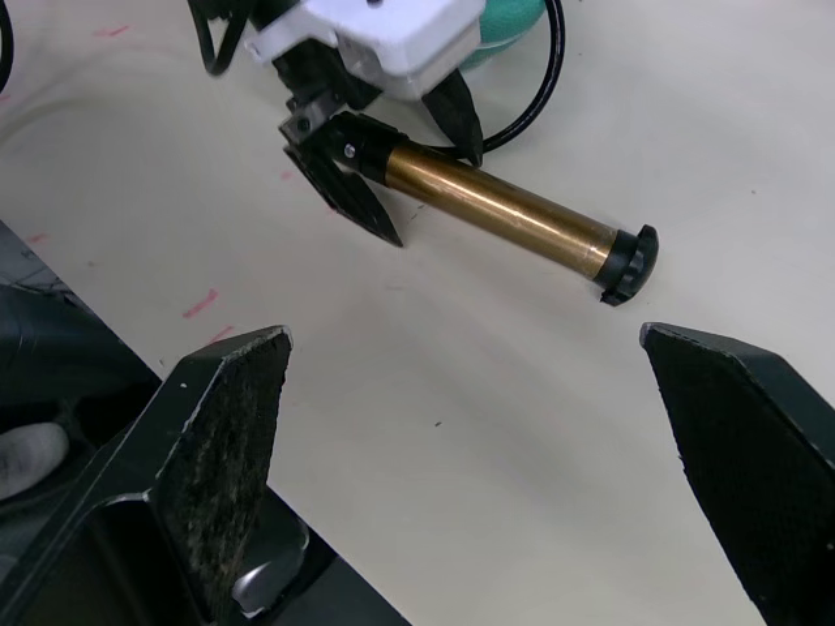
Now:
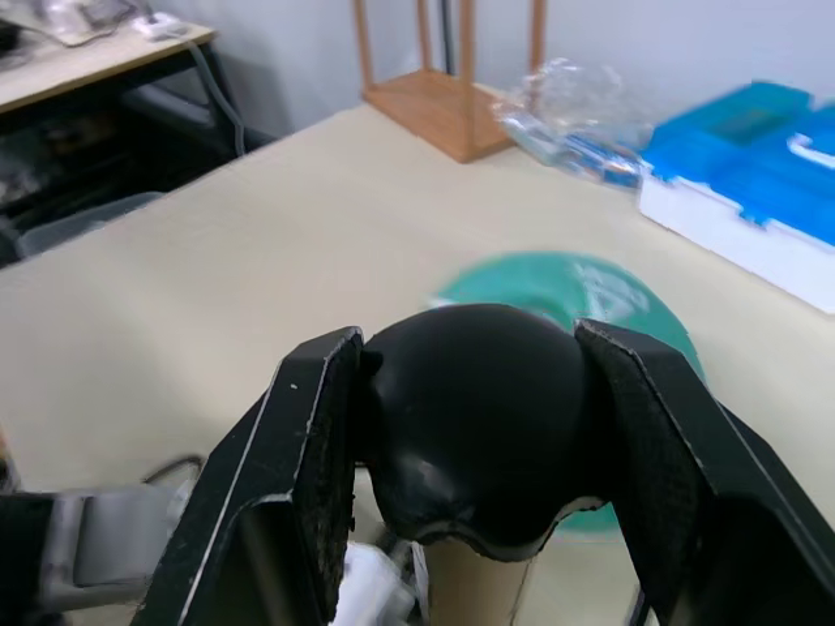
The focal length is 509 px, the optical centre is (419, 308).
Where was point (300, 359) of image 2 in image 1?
on the gripper
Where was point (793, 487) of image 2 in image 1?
on the gripper
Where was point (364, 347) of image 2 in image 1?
on the gripper
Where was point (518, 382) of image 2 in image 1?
moved
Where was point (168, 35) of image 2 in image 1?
out of view
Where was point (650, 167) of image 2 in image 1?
out of view
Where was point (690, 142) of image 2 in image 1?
out of view
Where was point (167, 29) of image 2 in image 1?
out of view
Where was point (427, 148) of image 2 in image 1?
out of view
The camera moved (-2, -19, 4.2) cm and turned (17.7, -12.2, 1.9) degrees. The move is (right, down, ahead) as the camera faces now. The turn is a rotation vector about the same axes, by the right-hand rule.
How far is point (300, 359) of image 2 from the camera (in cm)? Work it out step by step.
In image 1: it moves with the camera, so can't triangulate
Depth by eye ≈ 7.7 cm
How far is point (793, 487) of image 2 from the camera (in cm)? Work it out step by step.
In image 1: it moves with the camera, so can't triangulate
Depth by eye ≈ 5.7 cm
